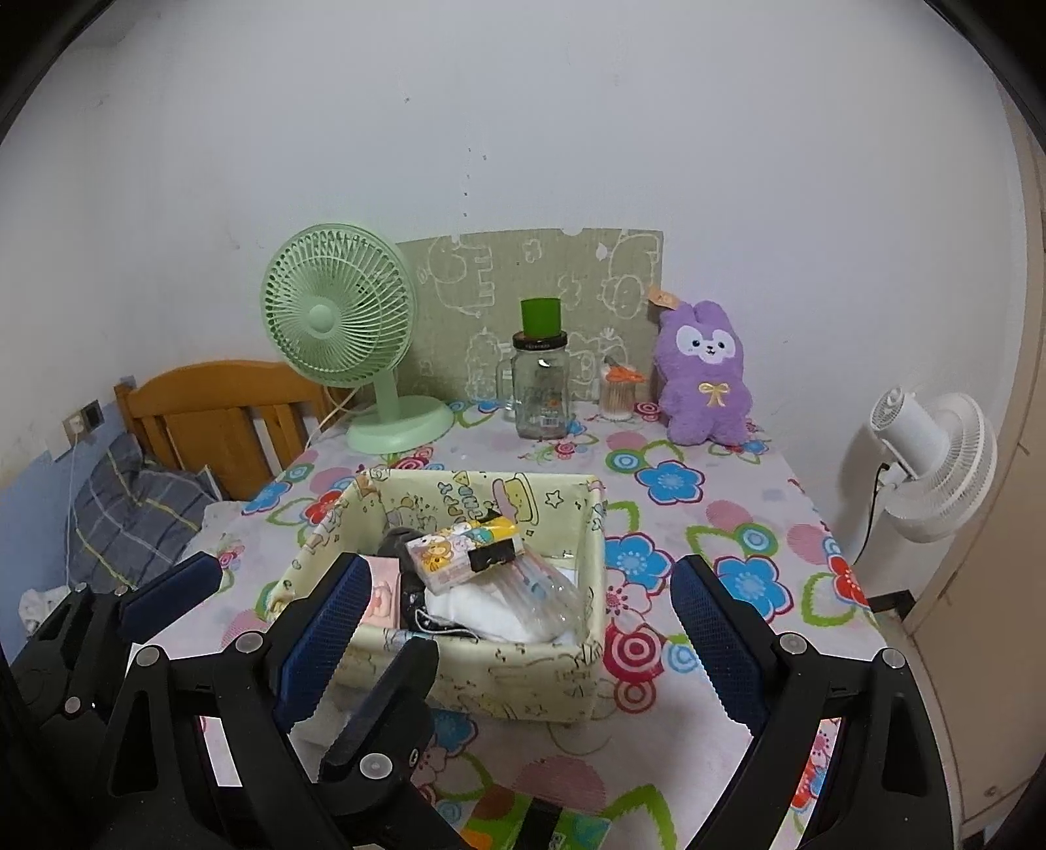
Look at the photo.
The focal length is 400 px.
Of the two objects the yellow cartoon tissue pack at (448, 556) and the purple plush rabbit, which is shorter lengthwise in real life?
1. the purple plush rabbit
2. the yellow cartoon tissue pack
2

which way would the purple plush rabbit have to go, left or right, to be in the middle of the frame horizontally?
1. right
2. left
2

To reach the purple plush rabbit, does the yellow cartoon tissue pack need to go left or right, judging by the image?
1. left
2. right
2

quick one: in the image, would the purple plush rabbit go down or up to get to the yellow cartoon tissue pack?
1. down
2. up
1

